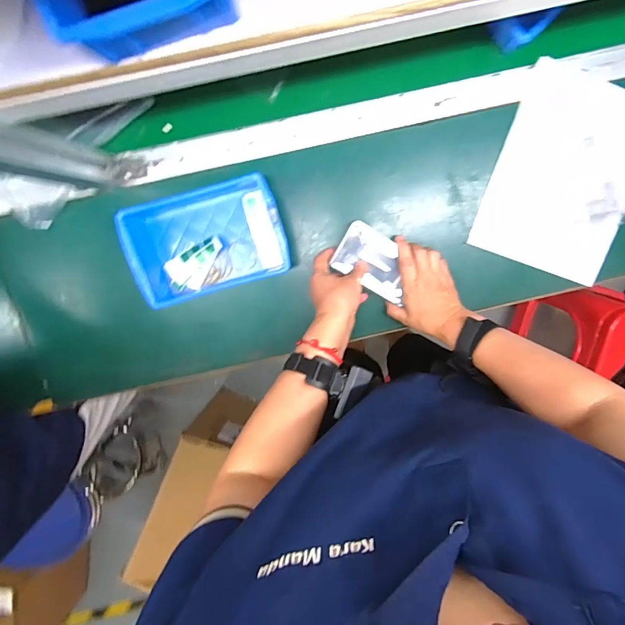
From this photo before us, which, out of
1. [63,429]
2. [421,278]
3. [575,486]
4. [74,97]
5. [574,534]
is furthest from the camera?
[63,429]

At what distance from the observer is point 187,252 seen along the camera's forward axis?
1.963ft

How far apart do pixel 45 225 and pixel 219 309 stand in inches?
10.19

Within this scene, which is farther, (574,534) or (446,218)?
(446,218)

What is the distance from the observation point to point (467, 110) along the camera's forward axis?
21.38 inches

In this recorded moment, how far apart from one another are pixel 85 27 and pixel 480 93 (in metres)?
0.49

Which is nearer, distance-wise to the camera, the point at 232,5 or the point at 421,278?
the point at 232,5

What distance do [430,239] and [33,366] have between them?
636 mm

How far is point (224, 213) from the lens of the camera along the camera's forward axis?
0.59 metres

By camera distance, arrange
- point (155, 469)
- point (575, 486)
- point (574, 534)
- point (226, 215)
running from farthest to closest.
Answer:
point (155, 469), point (226, 215), point (575, 486), point (574, 534)

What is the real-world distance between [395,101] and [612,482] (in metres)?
0.53

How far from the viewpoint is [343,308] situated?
0.49m

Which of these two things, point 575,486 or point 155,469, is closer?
point 575,486

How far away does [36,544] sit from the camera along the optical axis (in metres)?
1.05

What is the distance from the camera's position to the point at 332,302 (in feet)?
1.60

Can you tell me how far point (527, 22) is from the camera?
17.78 inches

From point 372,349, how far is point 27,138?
1073 mm

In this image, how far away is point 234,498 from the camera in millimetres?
399

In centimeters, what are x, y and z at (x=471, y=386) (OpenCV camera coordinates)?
(22.2, 10.0, 51.0)

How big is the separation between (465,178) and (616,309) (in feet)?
1.97

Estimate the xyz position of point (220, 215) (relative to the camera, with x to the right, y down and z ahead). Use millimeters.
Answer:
(-126, -143, 595)

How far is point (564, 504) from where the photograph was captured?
223mm

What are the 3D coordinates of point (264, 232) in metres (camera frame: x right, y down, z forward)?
(-0.063, -0.120, 0.598)
